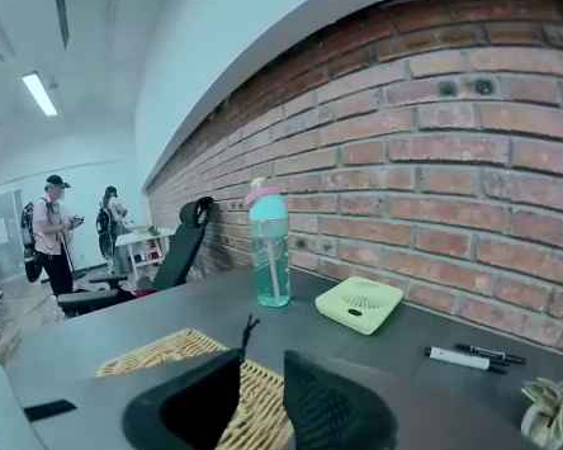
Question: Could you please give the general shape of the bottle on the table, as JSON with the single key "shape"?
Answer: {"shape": "cylindrical"}

Question: depth of the lid seen at (242, 429)
In centimetres, please.
Answer: ~13.1 cm

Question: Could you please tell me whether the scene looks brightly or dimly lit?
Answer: Brightly lit

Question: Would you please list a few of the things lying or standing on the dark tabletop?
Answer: Bottle, green slotted object, markers, woven mat, plant

Question: Distance, the point at (225, 294) to the point at (137, 112) (centimetres)?
Answer: ~371.2 cm

Question: Work out how far the lid seen at (242, 429) is from the point at (396, 249). In centimetres, please.
Answer: ~43.3 cm

